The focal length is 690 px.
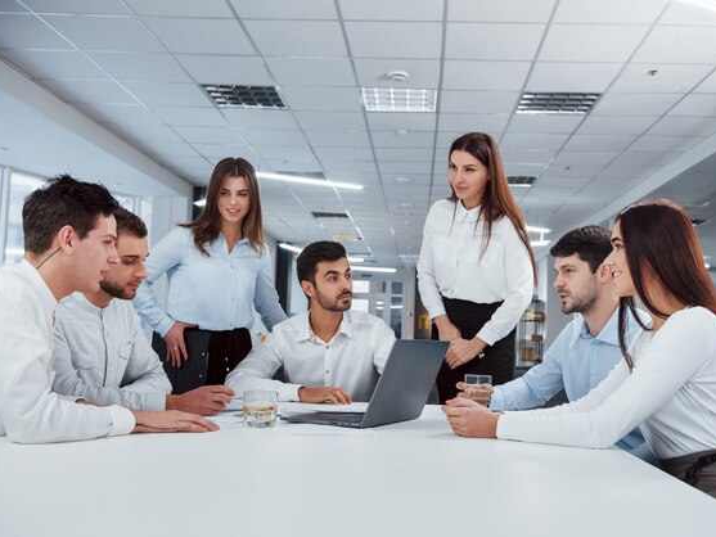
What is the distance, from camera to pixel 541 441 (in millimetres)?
1475

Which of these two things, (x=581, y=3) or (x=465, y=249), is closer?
(x=465, y=249)

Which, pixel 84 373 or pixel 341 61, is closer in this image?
pixel 84 373

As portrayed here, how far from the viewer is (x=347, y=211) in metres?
11.8

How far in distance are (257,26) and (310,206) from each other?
22.0 feet

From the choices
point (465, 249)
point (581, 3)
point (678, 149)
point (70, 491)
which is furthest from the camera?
point (678, 149)

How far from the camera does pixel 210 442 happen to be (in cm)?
140

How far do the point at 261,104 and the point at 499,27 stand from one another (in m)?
2.57

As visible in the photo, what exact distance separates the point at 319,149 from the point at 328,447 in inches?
264

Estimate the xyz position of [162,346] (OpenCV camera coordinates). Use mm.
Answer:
(-810, 322, 2863)

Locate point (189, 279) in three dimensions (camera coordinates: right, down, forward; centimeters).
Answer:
(-70, 5, 288)

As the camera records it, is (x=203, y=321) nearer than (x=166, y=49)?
Yes

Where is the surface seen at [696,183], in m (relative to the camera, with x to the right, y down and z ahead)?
(3.89, -0.98, 7.99)

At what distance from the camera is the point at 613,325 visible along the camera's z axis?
2293 mm

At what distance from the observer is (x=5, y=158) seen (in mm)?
7529

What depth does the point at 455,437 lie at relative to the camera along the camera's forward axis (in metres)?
1.55

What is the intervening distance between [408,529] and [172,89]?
18.9ft

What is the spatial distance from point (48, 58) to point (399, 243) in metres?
11.1

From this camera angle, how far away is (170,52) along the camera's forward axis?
5.21m

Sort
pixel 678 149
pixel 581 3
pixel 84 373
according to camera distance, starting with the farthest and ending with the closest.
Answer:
pixel 678 149, pixel 581 3, pixel 84 373

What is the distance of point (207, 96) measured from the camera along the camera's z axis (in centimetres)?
621

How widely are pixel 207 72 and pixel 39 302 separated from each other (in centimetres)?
445

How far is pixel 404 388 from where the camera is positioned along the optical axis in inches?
66.5
